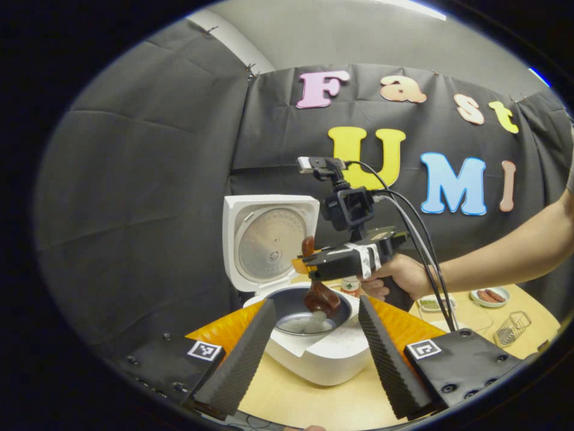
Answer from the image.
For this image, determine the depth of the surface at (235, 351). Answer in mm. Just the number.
69
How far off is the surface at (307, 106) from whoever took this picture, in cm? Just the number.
85.2
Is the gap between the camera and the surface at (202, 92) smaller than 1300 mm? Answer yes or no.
Yes
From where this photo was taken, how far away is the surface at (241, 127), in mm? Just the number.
952
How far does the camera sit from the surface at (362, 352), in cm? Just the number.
20.5
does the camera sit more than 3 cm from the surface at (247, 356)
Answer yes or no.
Yes
